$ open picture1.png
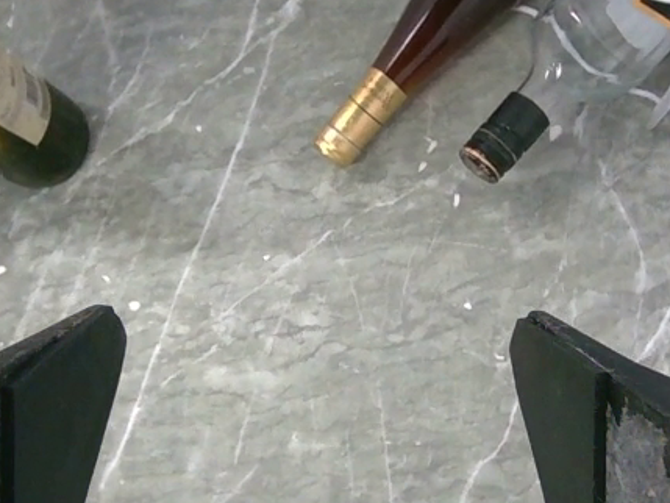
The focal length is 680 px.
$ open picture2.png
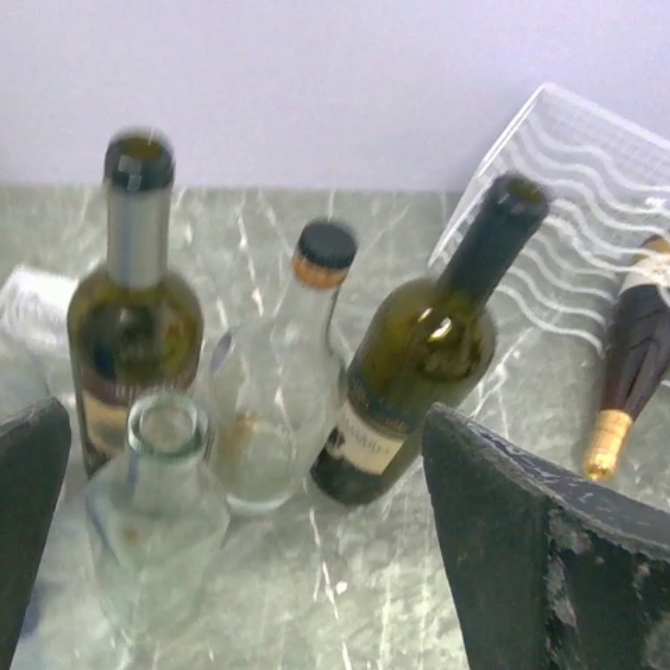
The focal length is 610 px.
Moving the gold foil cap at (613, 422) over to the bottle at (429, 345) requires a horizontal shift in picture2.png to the left.
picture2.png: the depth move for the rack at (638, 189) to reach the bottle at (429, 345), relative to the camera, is closer
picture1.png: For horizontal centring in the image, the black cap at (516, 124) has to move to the left.
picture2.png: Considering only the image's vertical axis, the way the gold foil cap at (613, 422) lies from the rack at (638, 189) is down.
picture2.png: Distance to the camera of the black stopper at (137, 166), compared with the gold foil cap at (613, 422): closer.
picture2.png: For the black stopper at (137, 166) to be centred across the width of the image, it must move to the right.
